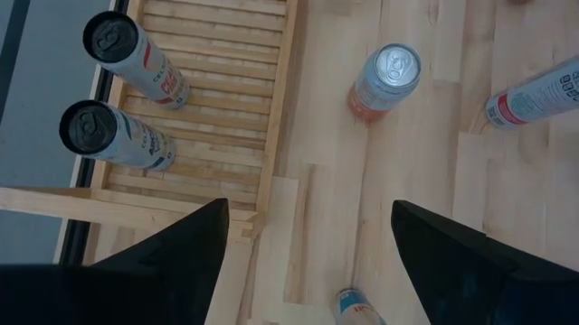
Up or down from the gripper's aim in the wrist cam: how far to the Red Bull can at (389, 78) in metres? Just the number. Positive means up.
0.036
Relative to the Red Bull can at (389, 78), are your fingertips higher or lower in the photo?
Lower.
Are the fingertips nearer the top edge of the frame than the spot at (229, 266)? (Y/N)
Y.
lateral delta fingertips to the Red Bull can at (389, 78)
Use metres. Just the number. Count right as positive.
0.098
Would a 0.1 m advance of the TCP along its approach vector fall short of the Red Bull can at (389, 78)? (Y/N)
Y.
